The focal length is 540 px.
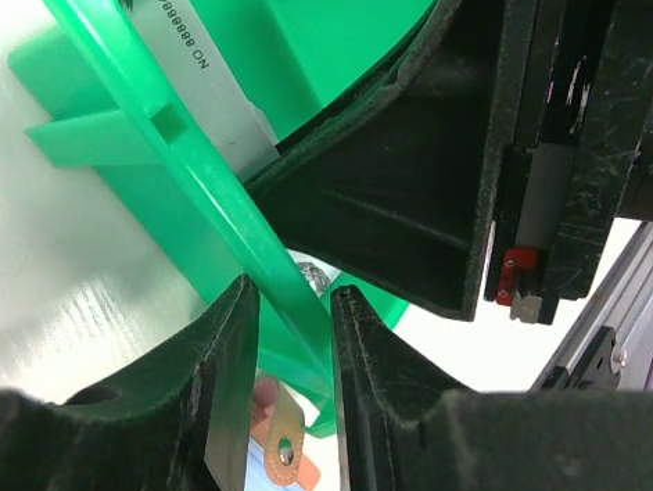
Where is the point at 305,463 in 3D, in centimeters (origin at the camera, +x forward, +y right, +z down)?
(24.8, -0.9, 9.9)

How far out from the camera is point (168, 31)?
0.133 m

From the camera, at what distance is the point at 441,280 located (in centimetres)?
14.2

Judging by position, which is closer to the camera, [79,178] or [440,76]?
[440,76]

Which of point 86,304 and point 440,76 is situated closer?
point 440,76

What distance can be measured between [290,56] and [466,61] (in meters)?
0.137

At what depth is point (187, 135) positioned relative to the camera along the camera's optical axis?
113 millimetres

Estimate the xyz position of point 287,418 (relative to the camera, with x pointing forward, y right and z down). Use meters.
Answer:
(0.211, -0.015, 0.066)

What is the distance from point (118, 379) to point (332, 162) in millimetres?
76

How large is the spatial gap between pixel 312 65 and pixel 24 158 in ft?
0.394

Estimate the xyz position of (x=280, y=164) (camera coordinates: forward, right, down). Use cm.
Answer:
(14.5, -1.2, -2.2)

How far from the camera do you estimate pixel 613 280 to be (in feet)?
1.762

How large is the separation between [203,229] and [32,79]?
0.212 ft

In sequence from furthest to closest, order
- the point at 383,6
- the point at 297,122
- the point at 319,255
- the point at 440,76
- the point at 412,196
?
the point at 297,122, the point at 383,6, the point at 319,255, the point at 412,196, the point at 440,76

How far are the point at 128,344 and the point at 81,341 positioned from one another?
1.6cm

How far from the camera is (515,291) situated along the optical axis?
132mm

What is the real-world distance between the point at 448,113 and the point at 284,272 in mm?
54

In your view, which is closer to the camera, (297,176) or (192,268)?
(297,176)

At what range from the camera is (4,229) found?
158 millimetres

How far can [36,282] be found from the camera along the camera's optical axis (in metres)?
0.166

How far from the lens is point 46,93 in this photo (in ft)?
0.505

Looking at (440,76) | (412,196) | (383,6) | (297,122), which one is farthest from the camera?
(297,122)

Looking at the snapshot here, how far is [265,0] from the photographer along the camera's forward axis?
0.216 metres
